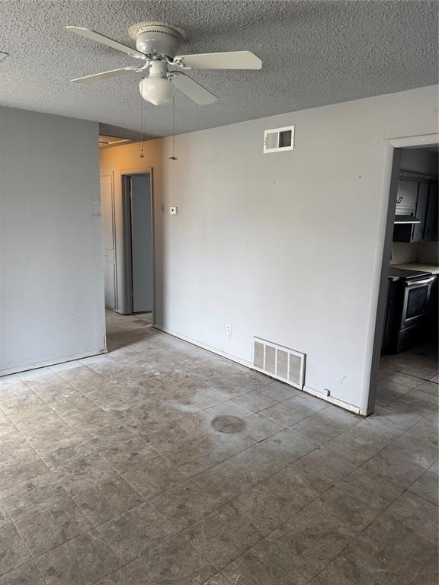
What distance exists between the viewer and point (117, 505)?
2182 mm

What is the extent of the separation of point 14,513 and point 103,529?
1.64 ft

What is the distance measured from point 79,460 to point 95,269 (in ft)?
7.27

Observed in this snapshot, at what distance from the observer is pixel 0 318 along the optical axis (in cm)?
371

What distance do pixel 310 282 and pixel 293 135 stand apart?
1.27 m

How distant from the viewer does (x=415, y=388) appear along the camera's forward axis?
12.2 feet

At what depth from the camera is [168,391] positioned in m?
3.58

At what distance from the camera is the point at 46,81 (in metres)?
2.70

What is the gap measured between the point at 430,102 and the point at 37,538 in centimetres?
337

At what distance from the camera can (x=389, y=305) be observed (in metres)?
4.42

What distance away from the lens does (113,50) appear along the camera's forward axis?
7.06ft

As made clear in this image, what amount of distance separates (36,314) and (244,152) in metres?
2.58

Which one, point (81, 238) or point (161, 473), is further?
point (81, 238)

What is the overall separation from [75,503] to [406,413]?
2541 mm

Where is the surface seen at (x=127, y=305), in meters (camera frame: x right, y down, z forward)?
(-1.39, 0.20, 6.07)

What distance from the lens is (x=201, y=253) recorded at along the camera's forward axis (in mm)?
4590

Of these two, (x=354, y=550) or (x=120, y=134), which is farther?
(x=120, y=134)

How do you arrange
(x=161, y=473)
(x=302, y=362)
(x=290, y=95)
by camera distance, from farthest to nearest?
1. (x=302, y=362)
2. (x=290, y=95)
3. (x=161, y=473)

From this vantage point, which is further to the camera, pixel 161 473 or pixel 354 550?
pixel 161 473

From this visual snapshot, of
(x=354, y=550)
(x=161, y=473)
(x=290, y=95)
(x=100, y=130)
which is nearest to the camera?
(x=354, y=550)

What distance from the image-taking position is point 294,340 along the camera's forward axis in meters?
3.67

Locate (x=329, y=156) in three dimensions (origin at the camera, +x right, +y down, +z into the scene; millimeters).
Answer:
(881, -1088, 3207)

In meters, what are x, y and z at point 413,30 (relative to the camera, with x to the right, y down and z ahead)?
(0.88, -1.19, 1.82)
